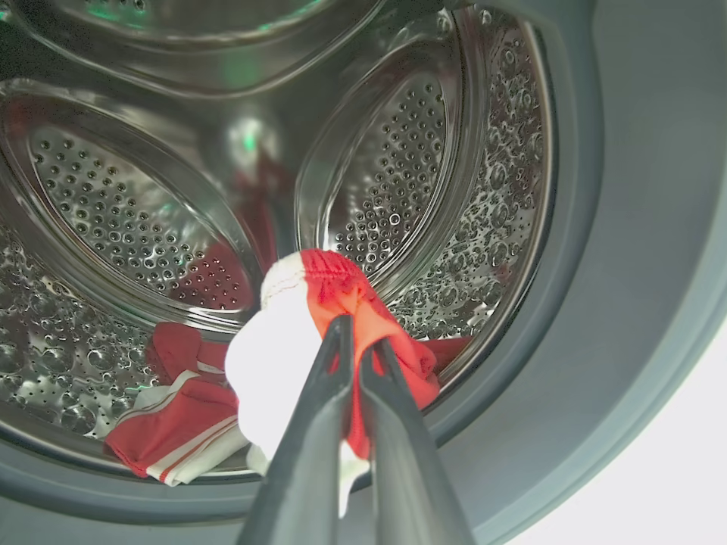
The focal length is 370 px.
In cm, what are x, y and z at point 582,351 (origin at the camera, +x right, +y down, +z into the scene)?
(7.5, 2.7, 12.4)

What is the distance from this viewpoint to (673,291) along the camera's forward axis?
0.331ft

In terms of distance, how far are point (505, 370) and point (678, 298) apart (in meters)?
0.070

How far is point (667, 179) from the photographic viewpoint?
9.3 centimetres

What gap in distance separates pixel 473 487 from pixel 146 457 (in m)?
0.162

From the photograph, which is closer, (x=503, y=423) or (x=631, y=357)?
(x=631, y=357)

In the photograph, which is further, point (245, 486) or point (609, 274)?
point (245, 486)

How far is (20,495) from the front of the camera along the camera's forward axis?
14.8 centimetres

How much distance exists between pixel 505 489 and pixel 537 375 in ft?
0.156

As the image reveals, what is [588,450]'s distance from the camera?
12.9 cm

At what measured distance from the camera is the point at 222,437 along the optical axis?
0.196 meters

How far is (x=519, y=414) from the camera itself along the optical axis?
0.142 meters

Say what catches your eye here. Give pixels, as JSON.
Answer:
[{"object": "clothes", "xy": [332, 288]}, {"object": "grey rubber ring", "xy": [553, 300]}]

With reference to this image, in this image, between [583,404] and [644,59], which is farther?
[583,404]

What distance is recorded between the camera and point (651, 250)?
10.2 centimetres

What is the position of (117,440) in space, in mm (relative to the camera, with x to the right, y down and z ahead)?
(-132, 90, 189)

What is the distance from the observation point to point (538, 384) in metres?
0.138
